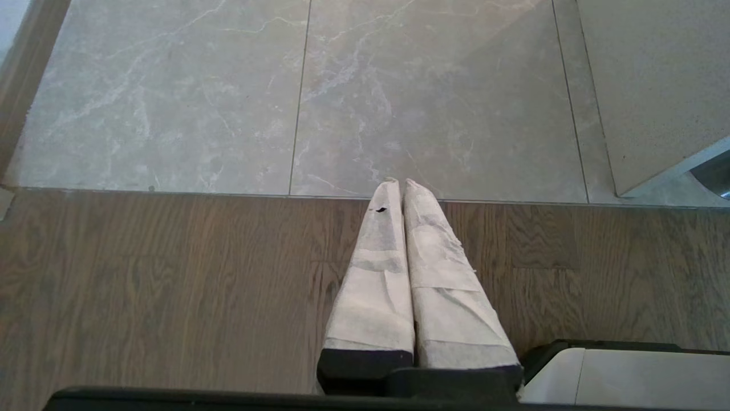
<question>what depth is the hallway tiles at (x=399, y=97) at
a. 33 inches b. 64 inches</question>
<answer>a. 33 inches</answer>
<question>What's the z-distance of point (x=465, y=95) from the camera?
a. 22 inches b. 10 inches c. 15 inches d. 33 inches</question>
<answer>d. 33 inches</answer>
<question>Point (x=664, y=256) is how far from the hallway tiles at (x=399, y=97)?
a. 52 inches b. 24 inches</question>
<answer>b. 24 inches</answer>
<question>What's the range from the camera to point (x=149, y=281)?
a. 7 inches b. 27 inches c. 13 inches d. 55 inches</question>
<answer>b. 27 inches</answer>
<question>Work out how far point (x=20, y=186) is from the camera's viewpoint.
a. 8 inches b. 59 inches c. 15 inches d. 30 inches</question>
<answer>d. 30 inches</answer>
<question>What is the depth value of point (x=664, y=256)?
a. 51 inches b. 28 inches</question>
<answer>b. 28 inches</answer>
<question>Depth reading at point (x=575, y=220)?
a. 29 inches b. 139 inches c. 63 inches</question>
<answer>a. 29 inches</answer>
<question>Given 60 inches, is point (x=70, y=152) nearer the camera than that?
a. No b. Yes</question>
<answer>b. Yes</answer>
